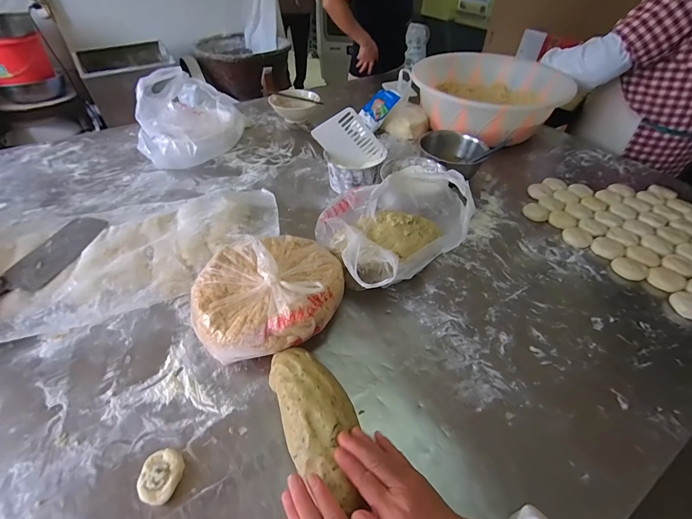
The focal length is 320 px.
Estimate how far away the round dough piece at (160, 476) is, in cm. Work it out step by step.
Opposite edges: (173, 448), (148, 504)
Real size ≈ 7.5 cm
Size in the image = sqrt((173 - 148)^2 + (504 - 448)^2) = 61 px
Distance from the camera = focal length * real size / size in the image = 320 * 7.5 / 61 = 39.3 cm
